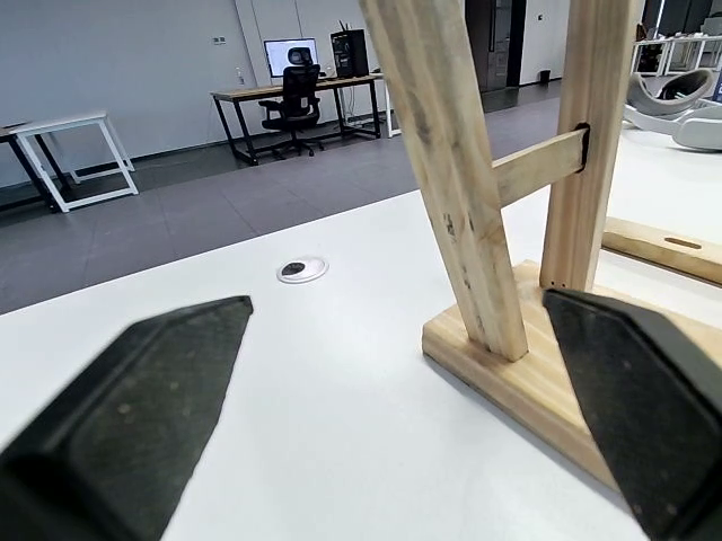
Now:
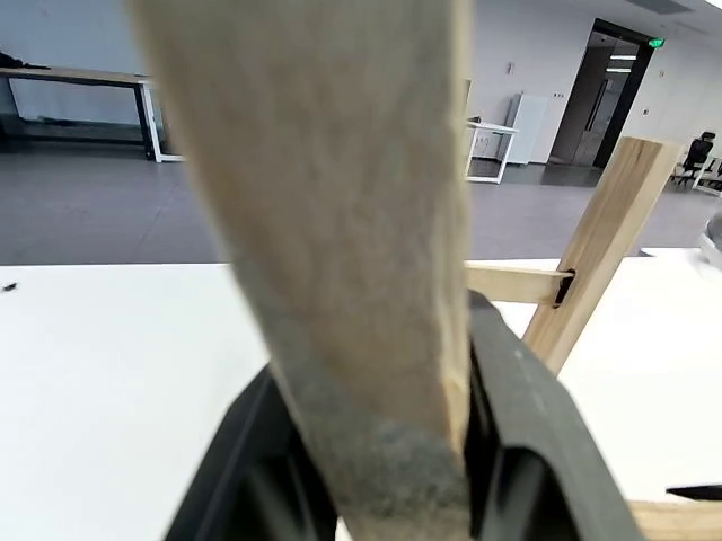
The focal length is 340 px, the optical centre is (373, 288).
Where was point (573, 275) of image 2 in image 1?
moved
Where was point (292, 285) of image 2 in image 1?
moved
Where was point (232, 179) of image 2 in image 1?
moved
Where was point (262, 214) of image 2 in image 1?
moved
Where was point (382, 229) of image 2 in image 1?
moved
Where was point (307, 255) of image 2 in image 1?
moved
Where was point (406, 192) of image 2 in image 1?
moved
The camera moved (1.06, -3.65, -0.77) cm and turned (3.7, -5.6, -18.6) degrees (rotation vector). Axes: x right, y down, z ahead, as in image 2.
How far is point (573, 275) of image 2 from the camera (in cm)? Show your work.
Match in image 1: it moved, so can't triangulate
Depth ≈ 20.7 cm
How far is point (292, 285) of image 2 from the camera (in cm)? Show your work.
Match in image 1: it moved, so can't triangulate
Depth ≈ 4.8 cm
